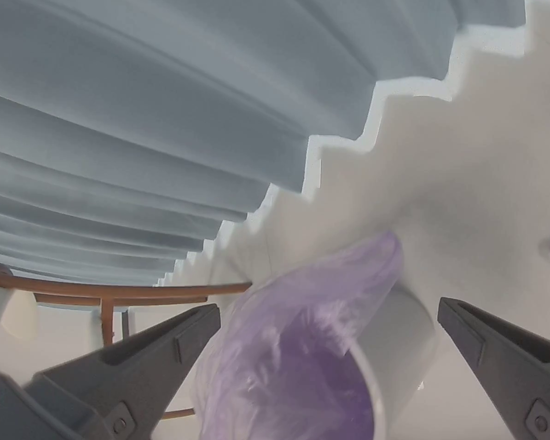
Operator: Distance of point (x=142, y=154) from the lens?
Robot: It's roughly 48 centimetres from the lens.
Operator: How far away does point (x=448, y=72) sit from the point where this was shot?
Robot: Estimated at 29 centimetres.
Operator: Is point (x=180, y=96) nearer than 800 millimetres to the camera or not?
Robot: yes
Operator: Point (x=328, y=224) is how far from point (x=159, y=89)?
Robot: Approximately 43 centimetres.
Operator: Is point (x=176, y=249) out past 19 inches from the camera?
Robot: yes
